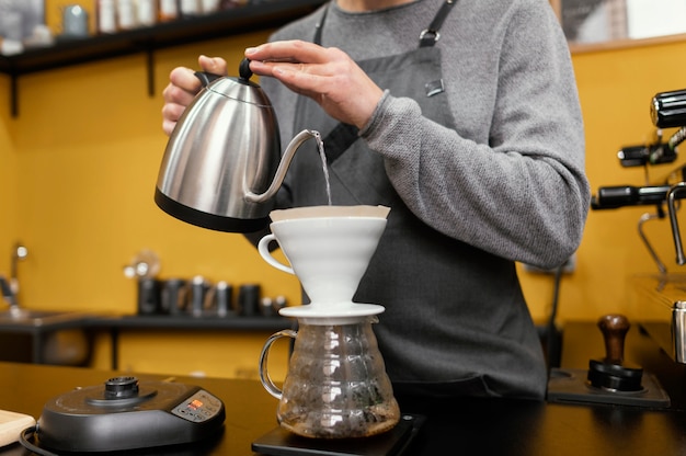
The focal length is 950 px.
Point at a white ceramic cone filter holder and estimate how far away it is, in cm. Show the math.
Pixel: (327, 257)
Opposite edges: (322, 206), (332, 322)
Apparent span = √((332 − 322)² + (322 − 206)²) = 116 px
Actual span ≈ 10.8 cm
Distance = focal length × actual span ÷ apparent span = 950 × 10.8 ÷ 116 = 88.4 cm
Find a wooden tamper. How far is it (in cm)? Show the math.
Pixel: (614, 358)
Opposite edges: (612, 315), (616, 390)
Apparent span = √((616 − 612)² + (390 − 315)²) = 75 px
Actual span ≈ 8.9 cm
Distance = focal length × actual span ÷ apparent span = 950 × 8.9 ÷ 75 = 112.7 cm
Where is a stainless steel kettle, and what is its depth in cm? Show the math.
Pixel: (225, 156)
Opposite edges: (205, 226), (249, 61)
Apparent span = √((249 − 205)² + (226 − 61)²) = 171 px
Actual span ≈ 18.8 cm
Distance = focal length × actual span ÷ apparent span = 950 × 18.8 ÷ 171 = 104.4 cm
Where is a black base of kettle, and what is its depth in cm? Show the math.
Pixel: (128, 417)
Opposite edges: (21, 441), (223, 408)
Apparent span = √((223 − 21)² + (441 − 408)²) = 205 px
Actual span ≈ 19.6 cm
Distance = focal length × actual span ÷ apparent span = 950 × 19.6 ÷ 205 = 90.8 cm
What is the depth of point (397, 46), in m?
1.336
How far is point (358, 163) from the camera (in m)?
1.278
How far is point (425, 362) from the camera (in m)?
1.210
